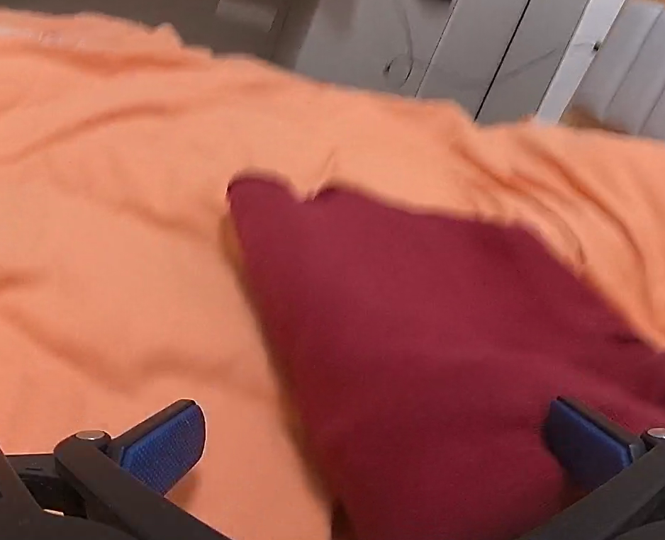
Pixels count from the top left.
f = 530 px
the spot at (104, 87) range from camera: 440 mm
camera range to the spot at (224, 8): 2065 mm
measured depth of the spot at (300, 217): 283 mm
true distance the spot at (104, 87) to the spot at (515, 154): 515 mm
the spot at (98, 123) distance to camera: 376 mm
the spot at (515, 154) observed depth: 682 mm
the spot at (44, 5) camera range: 1828 mm
